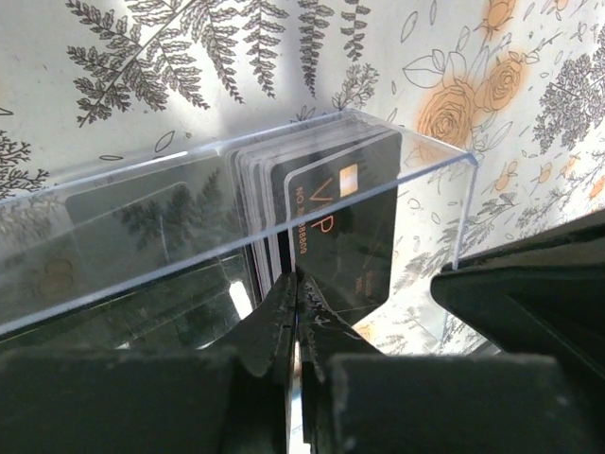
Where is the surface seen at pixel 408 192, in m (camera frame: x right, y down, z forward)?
(0.056, -0.018, 0.216)

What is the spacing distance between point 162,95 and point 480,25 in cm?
14.7

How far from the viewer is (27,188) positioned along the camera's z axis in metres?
0.124

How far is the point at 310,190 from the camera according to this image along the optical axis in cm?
13.5

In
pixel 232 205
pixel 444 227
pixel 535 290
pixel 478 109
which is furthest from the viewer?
pixel 444 227

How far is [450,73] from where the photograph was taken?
191mm

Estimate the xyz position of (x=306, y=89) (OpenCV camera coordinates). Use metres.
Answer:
(0.002, -0.053, 0.157)

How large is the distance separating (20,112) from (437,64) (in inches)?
6.40

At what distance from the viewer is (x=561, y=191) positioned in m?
0.304

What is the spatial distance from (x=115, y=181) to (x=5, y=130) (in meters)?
0.033

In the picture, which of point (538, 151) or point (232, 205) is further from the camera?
point (538, 151)

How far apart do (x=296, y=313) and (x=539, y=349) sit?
0.256 ft

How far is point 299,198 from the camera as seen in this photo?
0.133m

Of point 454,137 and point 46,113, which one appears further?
point 454,137

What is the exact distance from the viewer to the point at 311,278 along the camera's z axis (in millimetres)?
139

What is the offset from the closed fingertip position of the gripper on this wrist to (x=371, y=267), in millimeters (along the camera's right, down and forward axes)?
(32, -3, 24)

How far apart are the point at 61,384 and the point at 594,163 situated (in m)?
0.373

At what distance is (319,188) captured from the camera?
0.135 meters

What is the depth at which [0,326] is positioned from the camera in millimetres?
135

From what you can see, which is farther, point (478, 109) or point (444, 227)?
point (444, 227)

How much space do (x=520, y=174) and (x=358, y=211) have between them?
0.543 feet

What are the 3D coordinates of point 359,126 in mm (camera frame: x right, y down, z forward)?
(23, -40, 161)

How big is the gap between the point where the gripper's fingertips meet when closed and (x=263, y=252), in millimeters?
19

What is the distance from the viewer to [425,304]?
28.0 centimetres

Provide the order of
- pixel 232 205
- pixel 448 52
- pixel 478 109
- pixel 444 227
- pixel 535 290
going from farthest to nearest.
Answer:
pixel 444 227
pixel 478 109
pixel 448 52
pixel 232 205
pixel 535 290

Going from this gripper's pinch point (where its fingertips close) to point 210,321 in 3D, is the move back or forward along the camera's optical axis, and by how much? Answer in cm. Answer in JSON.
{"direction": "forward", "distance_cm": 3.2}

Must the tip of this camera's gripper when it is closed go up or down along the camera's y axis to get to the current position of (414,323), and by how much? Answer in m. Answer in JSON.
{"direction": "down", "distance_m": 0.048}
